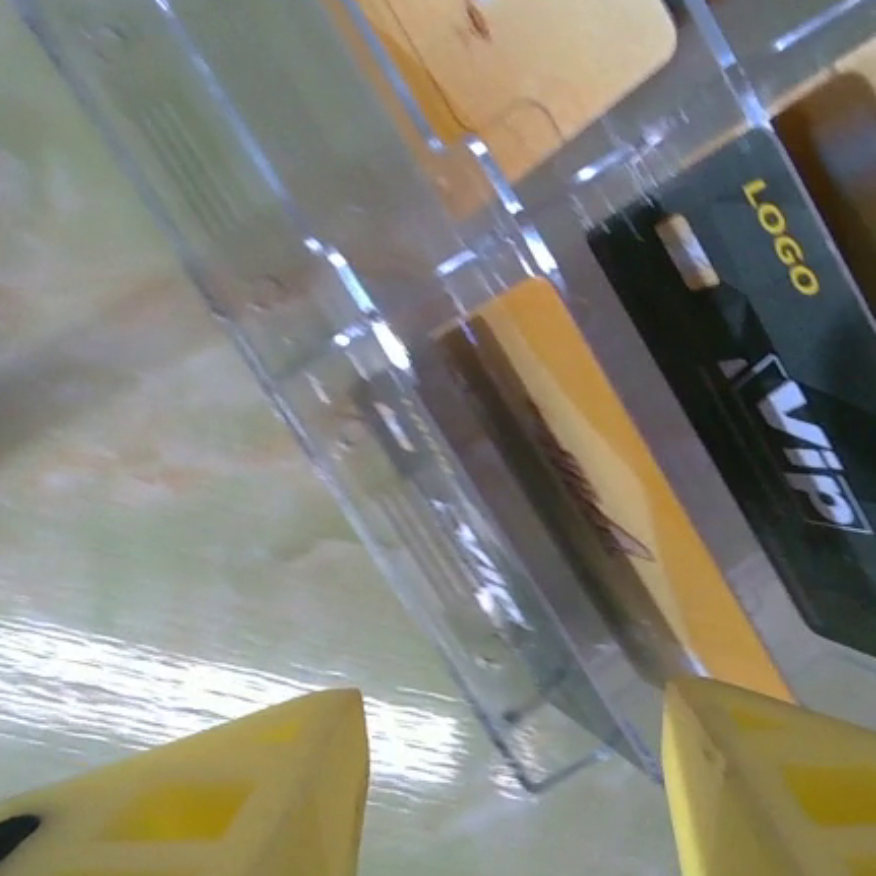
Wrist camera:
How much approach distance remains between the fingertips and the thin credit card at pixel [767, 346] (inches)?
1.3
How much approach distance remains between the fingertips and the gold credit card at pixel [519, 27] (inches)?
1.9
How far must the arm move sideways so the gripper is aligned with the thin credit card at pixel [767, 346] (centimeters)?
right 3.5
